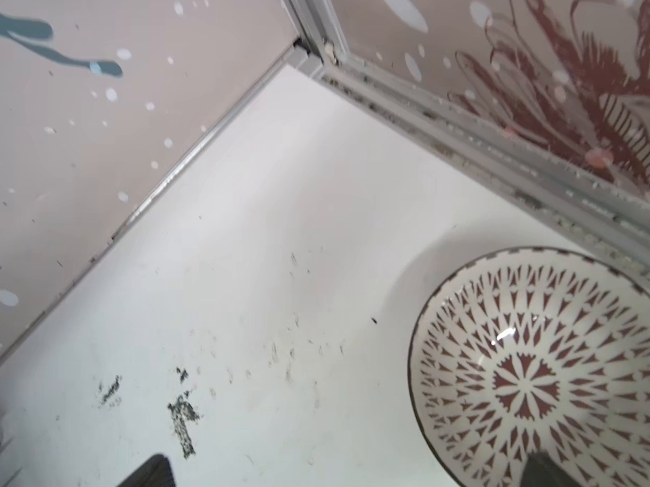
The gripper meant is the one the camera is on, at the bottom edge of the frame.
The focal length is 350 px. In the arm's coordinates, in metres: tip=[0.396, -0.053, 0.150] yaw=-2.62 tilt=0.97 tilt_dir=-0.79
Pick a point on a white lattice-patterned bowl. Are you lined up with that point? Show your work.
White lattice-patterned bowl: at (552, 362)
Spot straight below the gripper: (427, 460)
Error right in the picture ≈ 0.076 m
Error up in the picture ≈ 0.045 m
Picture right, in the arm's axes = (cos(yaw), sin(yaw)) = (cos(-2.62), sin(-2.62)) = (-0.867, -0.498)
Picture up, in the arm's axes = (-sin(yaw), cos(yaw)) = (0.498, -0.867)
Move = error right × picture right + error up × picture up = 0.076 × (-0.867, -0.498) + 0.045 × (0.498, -0.867) = (-0.043, -0.077) m
Goal = tip + move = (0.396, -0.053) + (-0.043, -0.077) = (0.353, -0.130) m
Distance to move = √((-0.043)² + (-0.077)²) = 0.088 m
Lined up (within 0.02 m)? 0.088 ≥ 0.02, so no
